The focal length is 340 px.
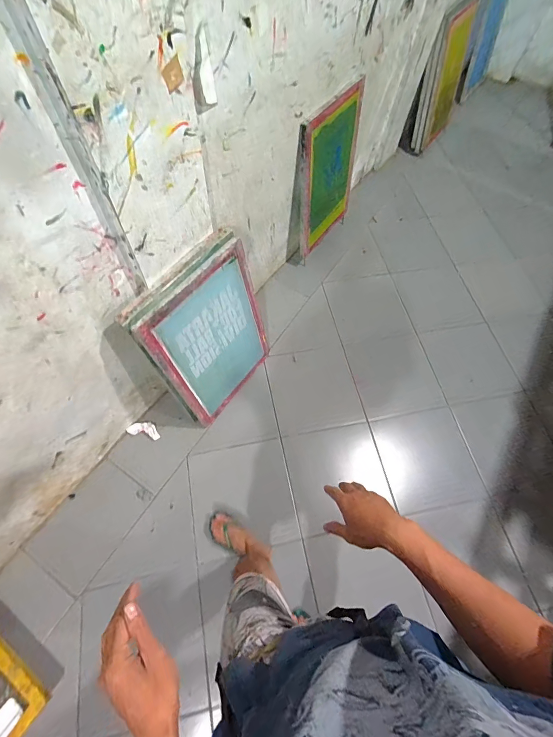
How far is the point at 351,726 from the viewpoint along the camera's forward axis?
11.57 inches

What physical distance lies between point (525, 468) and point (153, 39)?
1920mm

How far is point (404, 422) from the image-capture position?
65.75 inches

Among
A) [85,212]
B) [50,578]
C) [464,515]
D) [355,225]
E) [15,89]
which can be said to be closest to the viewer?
[15,89]

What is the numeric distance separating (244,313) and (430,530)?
1323mm

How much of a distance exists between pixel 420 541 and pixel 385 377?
63.25 inches

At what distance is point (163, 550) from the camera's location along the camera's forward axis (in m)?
1.322

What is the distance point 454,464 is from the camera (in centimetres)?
156.5

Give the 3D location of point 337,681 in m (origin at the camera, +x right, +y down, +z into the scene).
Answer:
(0.059, 0.303, 0.340)

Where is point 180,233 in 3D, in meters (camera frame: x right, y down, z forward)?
(-0.282, -0.397, 0.996)

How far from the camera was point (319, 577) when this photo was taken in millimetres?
1293

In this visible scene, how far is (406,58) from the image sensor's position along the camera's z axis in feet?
5.427

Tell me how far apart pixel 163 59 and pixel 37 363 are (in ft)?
2.460

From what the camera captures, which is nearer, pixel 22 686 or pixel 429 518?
pixel 22 686

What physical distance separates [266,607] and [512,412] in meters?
1.455

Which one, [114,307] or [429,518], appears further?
[429,518]

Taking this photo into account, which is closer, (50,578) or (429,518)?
(50,578)

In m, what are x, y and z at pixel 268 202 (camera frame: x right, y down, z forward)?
(-0.033, -0.687, 1.402)

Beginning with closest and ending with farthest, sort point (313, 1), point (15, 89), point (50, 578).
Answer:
1. point (15, 89)
2. point (313, 1)
3. point (50, 578)

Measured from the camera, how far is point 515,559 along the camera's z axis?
1418 millimetres

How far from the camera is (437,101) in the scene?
2.068 metres

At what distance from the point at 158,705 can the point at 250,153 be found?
4.275ft

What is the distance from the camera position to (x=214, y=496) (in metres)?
1.412
